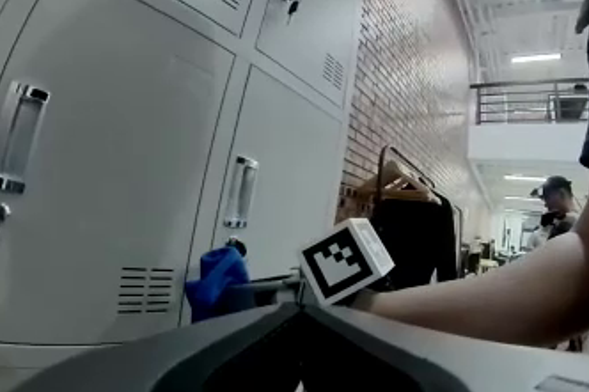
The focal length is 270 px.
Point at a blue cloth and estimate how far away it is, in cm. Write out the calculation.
Location: (222, 266)
Opposite edges: (186, 290), (248, 274)
Apparent size = sqrt((248 - 186)^2 + (290 - 274)^2) = 64 px
Real size ≈ 7.6 cm
Distance = focal length * real size / apparent size = 270 * 7.6 / 64 = 32.1 cm
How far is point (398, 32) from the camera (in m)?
1.965
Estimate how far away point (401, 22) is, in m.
2.014
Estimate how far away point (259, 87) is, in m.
0.413
